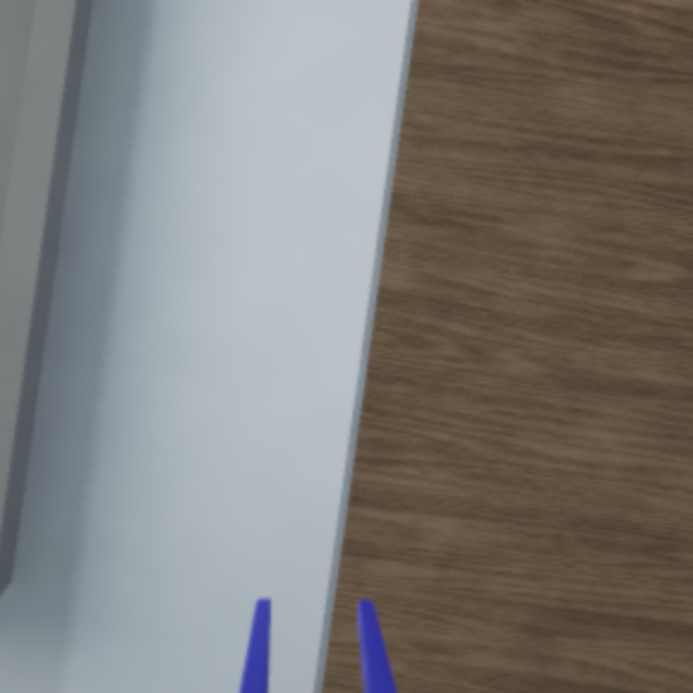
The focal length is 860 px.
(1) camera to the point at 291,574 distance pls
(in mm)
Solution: 181 mm
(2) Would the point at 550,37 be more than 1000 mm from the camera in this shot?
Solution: no
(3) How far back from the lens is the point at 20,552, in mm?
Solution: 173 mm
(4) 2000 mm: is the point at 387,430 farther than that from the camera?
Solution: no
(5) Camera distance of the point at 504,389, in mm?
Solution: 820 mm
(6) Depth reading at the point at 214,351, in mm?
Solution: 177 mm
